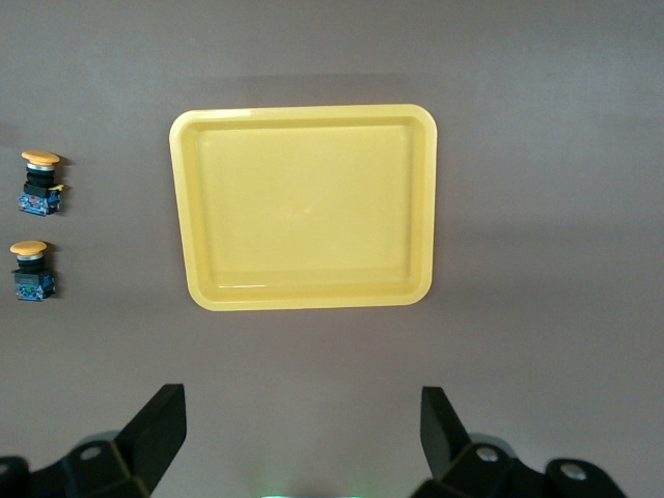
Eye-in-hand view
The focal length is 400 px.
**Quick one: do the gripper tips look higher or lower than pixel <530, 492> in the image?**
higher

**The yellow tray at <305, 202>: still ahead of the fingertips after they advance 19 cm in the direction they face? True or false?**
true

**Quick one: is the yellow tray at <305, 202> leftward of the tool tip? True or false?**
true

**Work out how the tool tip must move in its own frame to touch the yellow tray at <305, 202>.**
left 2.5 cm, then up 8.0 cm, then forward 39.2 cm

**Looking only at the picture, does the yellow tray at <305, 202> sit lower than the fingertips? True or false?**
false

